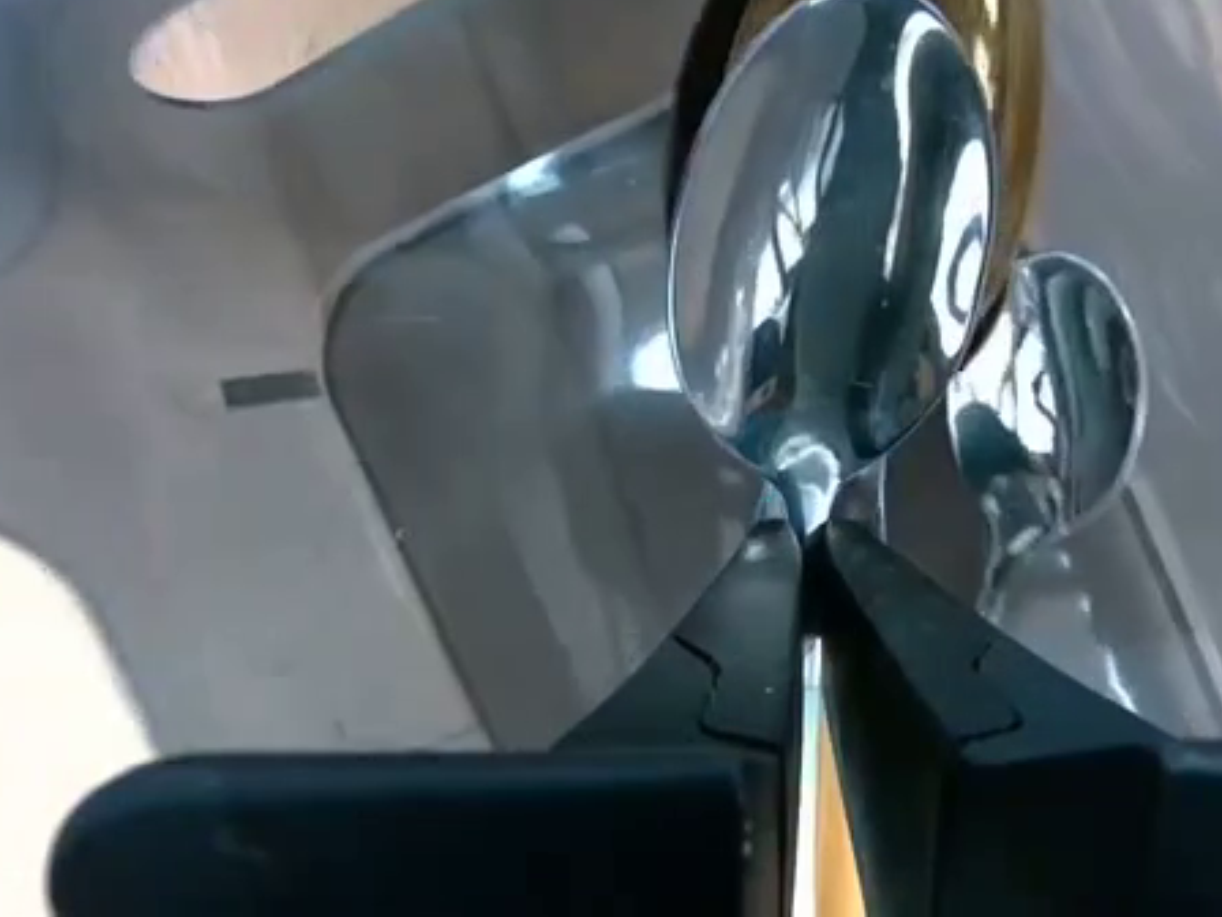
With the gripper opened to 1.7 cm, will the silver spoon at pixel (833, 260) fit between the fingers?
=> No.
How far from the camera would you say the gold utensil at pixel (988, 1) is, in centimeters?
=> 10.7 cm from the camera.
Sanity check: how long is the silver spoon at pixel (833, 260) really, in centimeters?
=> Approximately 5.6 cm.
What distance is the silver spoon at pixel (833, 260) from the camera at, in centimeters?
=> The depth is 10.5 cm.
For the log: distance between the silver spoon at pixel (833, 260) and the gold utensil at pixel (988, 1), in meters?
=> About 0.037 m, straight-line.
